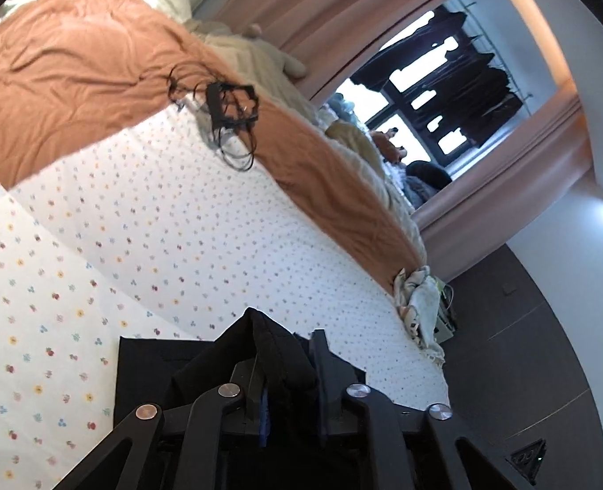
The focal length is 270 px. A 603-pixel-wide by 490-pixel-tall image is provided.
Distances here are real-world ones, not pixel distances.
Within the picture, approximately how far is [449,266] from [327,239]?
5.197 ft

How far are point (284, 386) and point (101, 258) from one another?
26.5cm

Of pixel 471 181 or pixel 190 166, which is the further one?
pixel 471 181

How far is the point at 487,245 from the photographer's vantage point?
1.782 metres

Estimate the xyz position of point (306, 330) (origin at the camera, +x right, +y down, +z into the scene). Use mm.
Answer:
(10, 146, 451)

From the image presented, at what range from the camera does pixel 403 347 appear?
2.415 feet

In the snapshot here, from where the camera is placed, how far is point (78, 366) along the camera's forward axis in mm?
157

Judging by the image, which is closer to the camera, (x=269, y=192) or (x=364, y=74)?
(x=269, y=192)

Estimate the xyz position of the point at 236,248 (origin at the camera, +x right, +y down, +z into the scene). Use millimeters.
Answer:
(-110, 5, 454)

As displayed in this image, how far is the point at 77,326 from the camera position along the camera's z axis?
177 millimetres

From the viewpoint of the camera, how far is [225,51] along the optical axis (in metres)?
0.675

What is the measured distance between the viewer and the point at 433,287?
103.3cm

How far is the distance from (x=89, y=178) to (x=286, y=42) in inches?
54.07

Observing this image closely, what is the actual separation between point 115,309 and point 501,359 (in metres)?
2.007

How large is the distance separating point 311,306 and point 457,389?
1.635 meters

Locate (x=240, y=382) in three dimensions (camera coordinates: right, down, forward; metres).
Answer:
(-0.020, 0.045, 0.080)

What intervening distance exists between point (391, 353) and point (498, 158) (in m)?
1.503

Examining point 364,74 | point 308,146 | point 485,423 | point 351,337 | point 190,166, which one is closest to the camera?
point 190,166

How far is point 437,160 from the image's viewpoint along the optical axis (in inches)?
95.83

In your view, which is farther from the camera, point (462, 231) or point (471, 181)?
point (462, 231)

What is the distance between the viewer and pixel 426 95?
2.015 meters

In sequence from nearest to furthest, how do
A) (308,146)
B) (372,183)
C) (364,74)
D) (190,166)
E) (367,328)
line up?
(190,166) → (367,328) → (308,146) → (372,183) → (364,74)

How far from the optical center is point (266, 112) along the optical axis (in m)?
0.684
